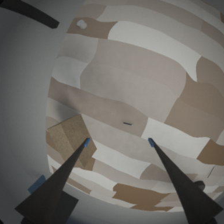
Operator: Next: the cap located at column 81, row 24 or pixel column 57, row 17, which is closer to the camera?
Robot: It looks like the cap located at column 81, row 24 is nearer.
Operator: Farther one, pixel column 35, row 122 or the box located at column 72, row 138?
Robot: That's pixel column 35, row 122.
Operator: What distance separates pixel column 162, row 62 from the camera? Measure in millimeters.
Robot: Pixel column 162, row 62 sits about 145 millimeters away.
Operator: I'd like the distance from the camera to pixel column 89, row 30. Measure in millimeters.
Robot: 160 millimeters or so.
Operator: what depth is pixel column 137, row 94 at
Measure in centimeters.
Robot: It's roughly 16.9 centimeters from the lens.
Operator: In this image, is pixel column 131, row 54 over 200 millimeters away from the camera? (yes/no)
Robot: No
